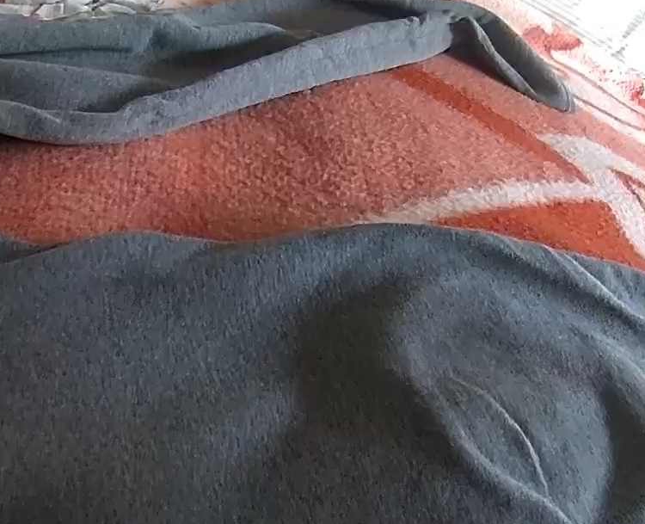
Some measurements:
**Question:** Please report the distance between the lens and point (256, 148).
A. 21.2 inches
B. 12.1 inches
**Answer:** B

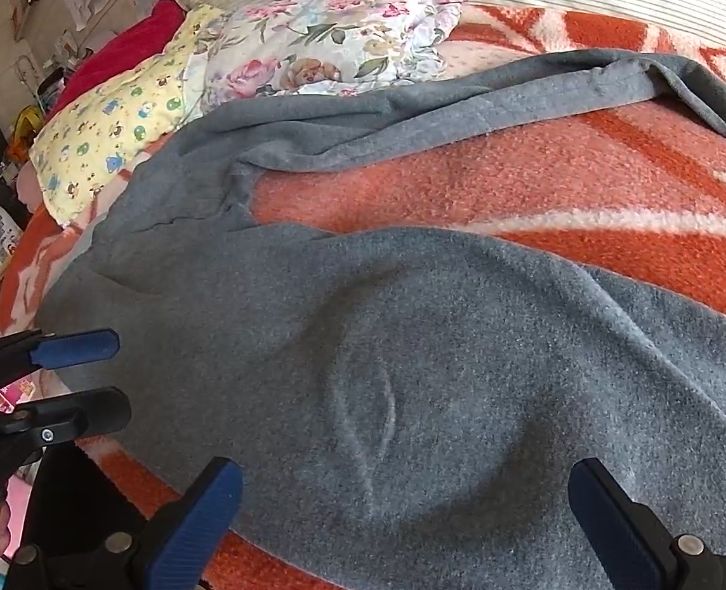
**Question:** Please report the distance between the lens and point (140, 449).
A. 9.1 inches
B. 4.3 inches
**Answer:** A

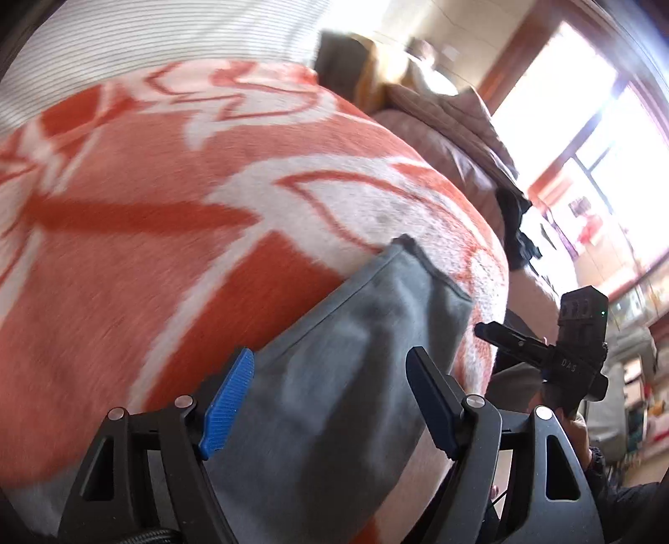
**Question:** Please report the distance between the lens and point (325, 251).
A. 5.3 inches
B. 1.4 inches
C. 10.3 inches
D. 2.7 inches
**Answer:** C

